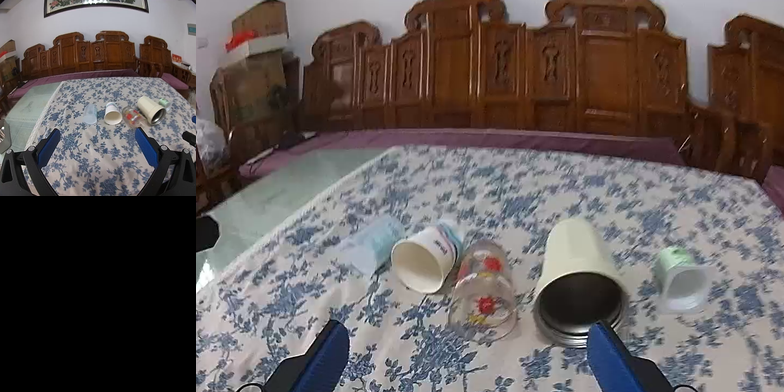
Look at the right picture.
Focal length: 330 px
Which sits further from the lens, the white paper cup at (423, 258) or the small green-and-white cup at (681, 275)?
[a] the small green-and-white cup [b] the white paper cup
[b]

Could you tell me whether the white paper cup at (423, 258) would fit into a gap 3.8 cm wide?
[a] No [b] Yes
[a]

